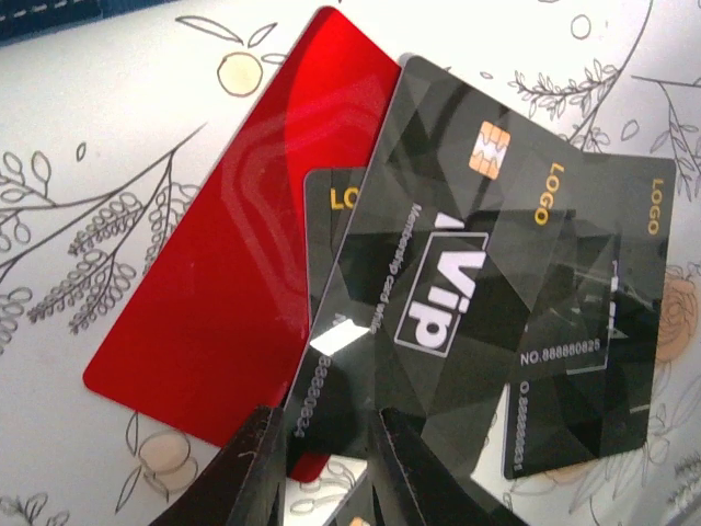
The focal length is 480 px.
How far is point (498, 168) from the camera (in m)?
0.109
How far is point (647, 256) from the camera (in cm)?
13.2
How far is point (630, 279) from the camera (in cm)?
13.0
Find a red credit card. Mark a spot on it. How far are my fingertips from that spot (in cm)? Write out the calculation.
Where the fingertips would meet: at (328, 433), depth ≈ 9.5 cm
Red credit card: at (196, 358), depth ≈ 9.1 cm
Forward = object depth - fingertip depth = 9.1 - 9.5 = -0.4 cm
Right of the fingertips ≈ -2.5 cm
Down from the fingertips ≈ -1.6 cm
Distance = √(forward² + right² + down²) = √((-0.4)² + (-2.5)² + (-1.6)²) = 3.0 cm
